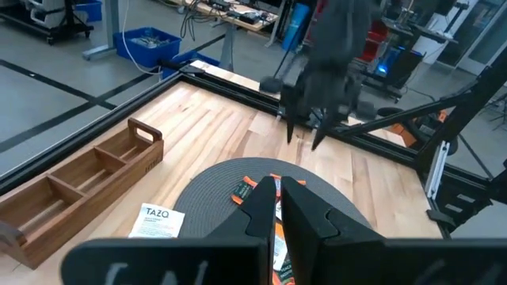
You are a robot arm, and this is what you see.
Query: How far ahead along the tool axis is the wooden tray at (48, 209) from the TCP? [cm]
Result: 20.3
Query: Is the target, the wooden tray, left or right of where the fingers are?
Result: left
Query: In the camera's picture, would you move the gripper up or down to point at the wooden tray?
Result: down
